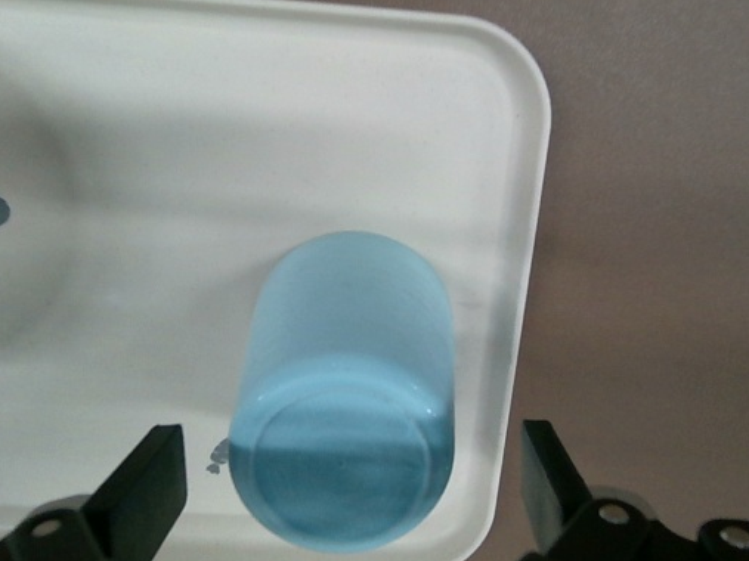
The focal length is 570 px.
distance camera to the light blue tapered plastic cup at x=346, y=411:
12.9 cm
